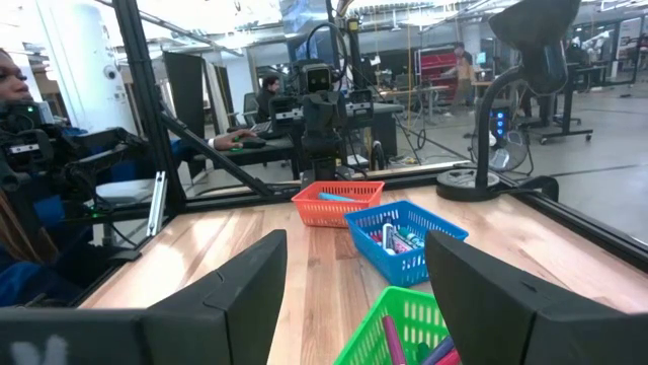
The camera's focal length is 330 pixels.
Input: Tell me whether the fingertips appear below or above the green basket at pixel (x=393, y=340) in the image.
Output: In the image, the fingertips are above the green basket at pixel (x=393, y=340).
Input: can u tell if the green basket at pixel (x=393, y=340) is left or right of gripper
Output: Right, I think.
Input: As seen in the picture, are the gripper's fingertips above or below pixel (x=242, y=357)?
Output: In the picture, the gripper's fingertips are above pixel (x=242, y=357).
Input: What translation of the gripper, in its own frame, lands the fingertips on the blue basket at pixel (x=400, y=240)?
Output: 9.1 cm right, 18.1 cm down and 31.0 cm forward to reach the blue basket at pixel (x=400, y=240).
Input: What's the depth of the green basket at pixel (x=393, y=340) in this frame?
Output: Approximately 26.3 cm.
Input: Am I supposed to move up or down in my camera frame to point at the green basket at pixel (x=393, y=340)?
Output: Should be down.
